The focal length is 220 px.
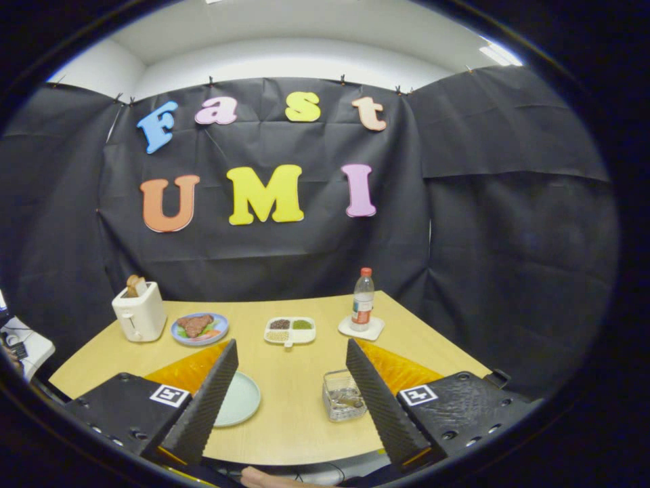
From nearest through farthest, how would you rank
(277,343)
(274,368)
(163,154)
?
(274,368) → (277,343) → (163,154)

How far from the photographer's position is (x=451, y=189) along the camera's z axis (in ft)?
3.020

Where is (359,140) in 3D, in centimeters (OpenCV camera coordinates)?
(20.0, -63.5, 104.5)

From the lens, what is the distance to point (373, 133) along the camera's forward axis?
1053 mm

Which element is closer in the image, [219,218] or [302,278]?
[219,218]

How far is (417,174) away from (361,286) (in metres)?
0.830

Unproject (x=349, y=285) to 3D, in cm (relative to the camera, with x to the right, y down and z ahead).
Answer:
(12.7, 24.1, 111.1)

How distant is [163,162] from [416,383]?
121.5cm

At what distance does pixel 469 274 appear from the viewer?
0.836 metres

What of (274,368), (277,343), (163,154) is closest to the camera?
(274,368)

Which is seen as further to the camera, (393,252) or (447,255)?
(393,252)

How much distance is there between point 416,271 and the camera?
1099 millimetres

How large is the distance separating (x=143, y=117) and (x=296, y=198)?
1.083 m

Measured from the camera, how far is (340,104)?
100.2 centimetres

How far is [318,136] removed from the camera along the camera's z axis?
100.3cm

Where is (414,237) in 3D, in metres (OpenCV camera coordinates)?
(0.477, -0.041, 1.088)

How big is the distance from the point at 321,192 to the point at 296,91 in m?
0.716

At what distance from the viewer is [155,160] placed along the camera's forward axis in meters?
0.760

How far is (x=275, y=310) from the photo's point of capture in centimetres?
79.8

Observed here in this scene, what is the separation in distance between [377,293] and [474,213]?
622 mm

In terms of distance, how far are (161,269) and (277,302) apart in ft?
1.986

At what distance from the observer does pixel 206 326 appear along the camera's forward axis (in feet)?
1.939

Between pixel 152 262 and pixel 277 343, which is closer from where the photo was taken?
pixel 277 343
